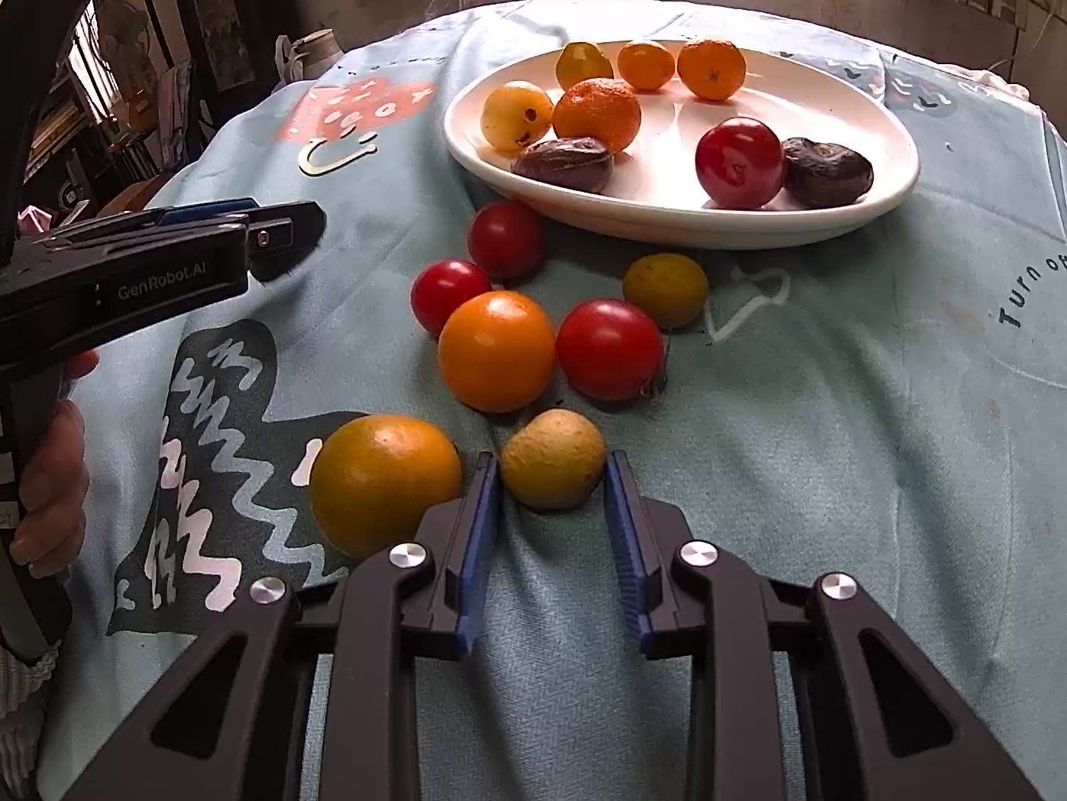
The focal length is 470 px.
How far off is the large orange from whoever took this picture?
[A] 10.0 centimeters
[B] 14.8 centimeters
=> A
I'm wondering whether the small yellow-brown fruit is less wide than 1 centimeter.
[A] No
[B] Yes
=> A
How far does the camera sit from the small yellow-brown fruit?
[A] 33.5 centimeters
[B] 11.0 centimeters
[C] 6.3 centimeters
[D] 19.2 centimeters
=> B
